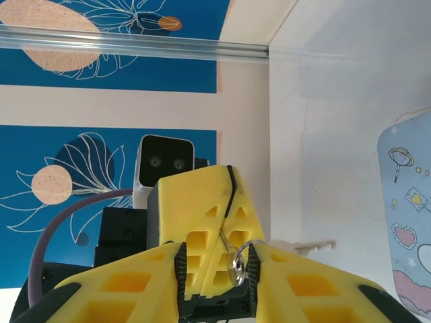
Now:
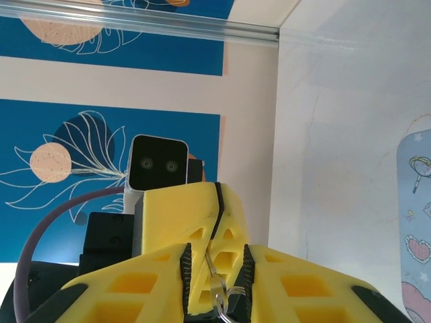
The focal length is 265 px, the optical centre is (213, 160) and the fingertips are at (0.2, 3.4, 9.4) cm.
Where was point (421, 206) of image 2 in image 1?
[403, 194]
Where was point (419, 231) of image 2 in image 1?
[403, 219]
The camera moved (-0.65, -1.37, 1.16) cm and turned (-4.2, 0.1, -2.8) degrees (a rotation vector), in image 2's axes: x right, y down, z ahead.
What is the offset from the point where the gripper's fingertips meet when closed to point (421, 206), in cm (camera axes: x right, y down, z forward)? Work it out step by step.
Same point in image 1: (403, 194)
Lens distortion: small
Corrected for the turn = (403, 194) rotated by (4.2, -0.1, 2.8) degrees = (399, 184)
Disparity in x = 399 - 421 = -22 px
Pixels from centre = 399 - 213 = 186 px
Depth = (focal length * move right - pixels from centre * move ahead) / disparity = (265 * (-0.65) - 186 * 1.16) / (-22) = (-172.25 - 215.76) / (-22) = -388.01 / (-22) = 17.6 cm
Right of the camera ≈ 14.1 cm
Down from the camera ≈ 3.1 cm
From the fingertips = (right, down, depth) - fingertips = (14.1, 3.1, 17.6) - (0.2, 3.4, 9.4) = (13.9, -0.3, 8.2) cm
Between the fingers? no
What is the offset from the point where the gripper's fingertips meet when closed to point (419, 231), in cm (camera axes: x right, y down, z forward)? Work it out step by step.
Same point in image 1: (403, 219)
Lens distortion: small
Corrected for the turn = (403, 219) rotated by (4.2, -0.1, 2.8) degrees = (397, 208)
Disparity in y = 208 - 231 = -23 px
Pixels from centre = 208 - 160 = 48 px
Depth = (focal length * move down - pixels from centre * move ahead) / disparity = (265 * (-1.37) - 48 * 1.16) / (-23) = (-363.05 - 55.68) / (-23) = -418.73 / (-23) = 18.2 cm
Right of the camera ≈ 14.4 cm
Down from the camera ≈ 5.0 cm
From the fingertips = (right, down, depth) - fingertips = (14.4, 5.0, 18.2) - (0.2, 3.4, 9.4) = (14.2, 1.6, 8.8) cm
Between the fingers? no
